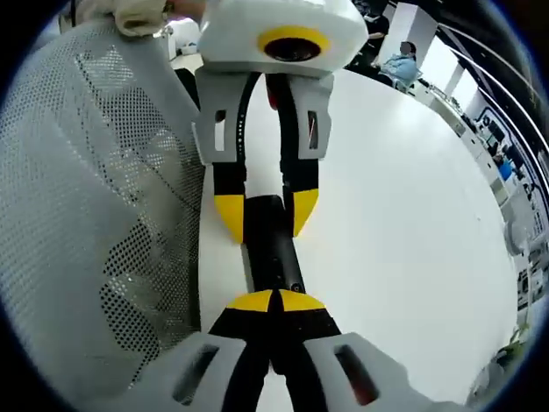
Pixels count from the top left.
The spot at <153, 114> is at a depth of 14 centimetres.
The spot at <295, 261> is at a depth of 14 centimetres.
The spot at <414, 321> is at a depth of 13 centimetres.
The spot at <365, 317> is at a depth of 13 centimetres.
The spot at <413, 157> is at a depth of 28 centimetres.
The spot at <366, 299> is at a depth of 14 centimetres.
